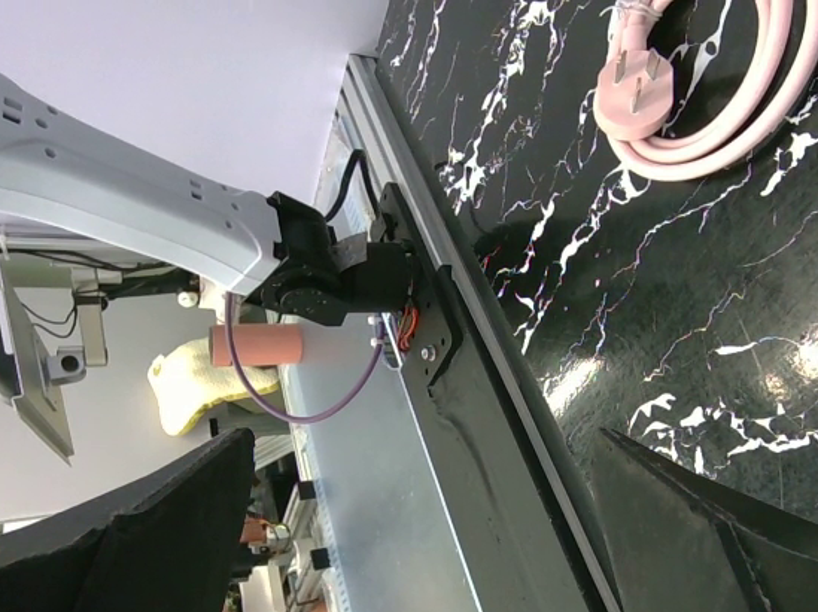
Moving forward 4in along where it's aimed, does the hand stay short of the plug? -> yes
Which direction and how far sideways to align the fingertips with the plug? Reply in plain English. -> Should be 3.8in right.
